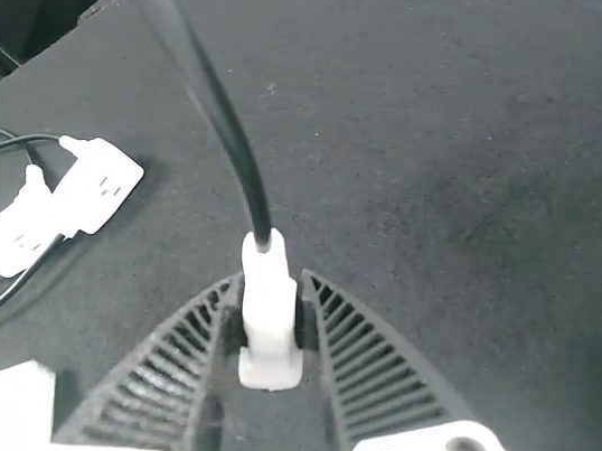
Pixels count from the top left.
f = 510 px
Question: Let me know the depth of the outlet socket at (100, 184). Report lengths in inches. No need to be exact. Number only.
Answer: 11

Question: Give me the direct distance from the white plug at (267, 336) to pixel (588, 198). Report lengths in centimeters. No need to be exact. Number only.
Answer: 16

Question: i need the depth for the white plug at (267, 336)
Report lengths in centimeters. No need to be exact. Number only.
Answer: 12

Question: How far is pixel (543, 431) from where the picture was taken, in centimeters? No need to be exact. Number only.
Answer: 19

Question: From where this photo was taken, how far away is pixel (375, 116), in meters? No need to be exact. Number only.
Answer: 0.26

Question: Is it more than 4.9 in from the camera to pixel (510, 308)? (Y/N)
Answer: Y

